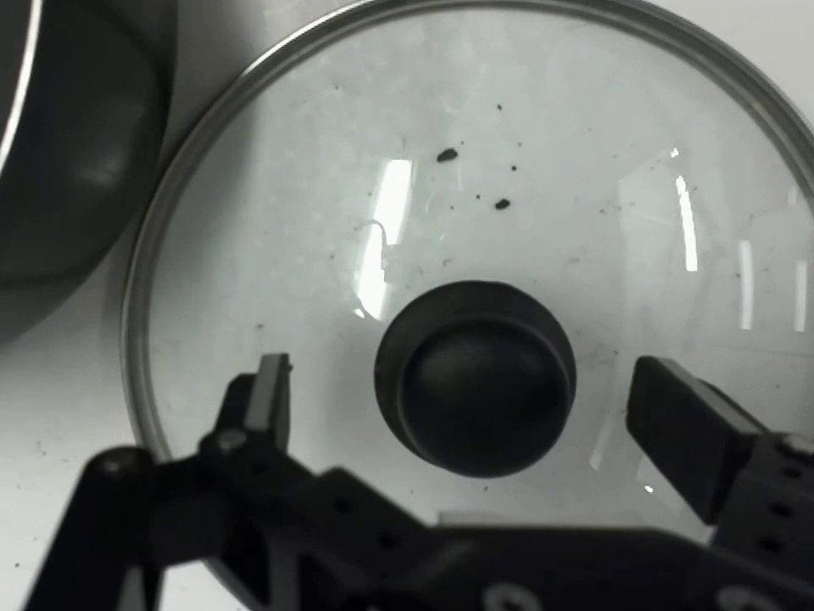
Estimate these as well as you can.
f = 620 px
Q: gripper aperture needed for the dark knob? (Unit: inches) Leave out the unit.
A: 2.5
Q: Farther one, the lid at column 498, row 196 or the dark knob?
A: lid
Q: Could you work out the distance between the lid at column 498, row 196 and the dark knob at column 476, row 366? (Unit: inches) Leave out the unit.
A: 2.6
